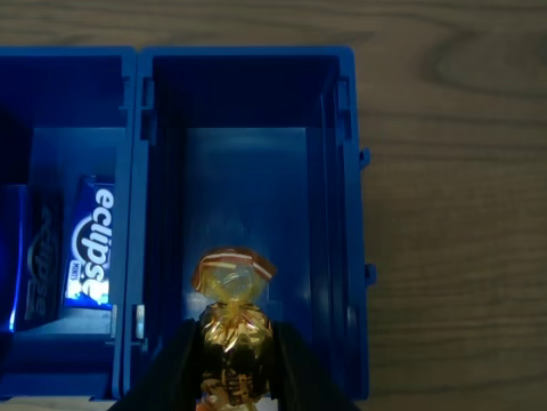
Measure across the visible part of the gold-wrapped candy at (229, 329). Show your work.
Actual size: about 1.6 cm
Edges: (201, 329), (271, 329)
Size in the image = 271 - 201 = 70 px
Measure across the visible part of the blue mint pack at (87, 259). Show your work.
Actual size: about 7.5 cm
Edges: (86, 308), (91, 175)
Size in the image = sqrt((91 - 86)^2 + (308 - 175)^2) = 133 px
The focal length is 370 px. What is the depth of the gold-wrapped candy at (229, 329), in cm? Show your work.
Distance = focal length * actual size / size in the image = 370 * 1.6 / 70 = 8.5 cm
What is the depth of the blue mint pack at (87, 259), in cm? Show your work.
Distance = focal length * actual size / size in the image = 370 * 7.5 / 133 = 20.9 cm
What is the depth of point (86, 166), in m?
0.241
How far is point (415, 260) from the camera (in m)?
0.238
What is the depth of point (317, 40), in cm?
26.4
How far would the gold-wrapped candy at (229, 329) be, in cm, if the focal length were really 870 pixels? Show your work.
Distance = focal length * actual size / size in the image = 870 * 1.6 / 70 = 19.9 cm
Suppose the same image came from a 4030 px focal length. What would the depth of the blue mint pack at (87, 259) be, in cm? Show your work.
Distance = focal length * actual size / size in the image = 4030 * 7.5 / 133 = 227.3 cm
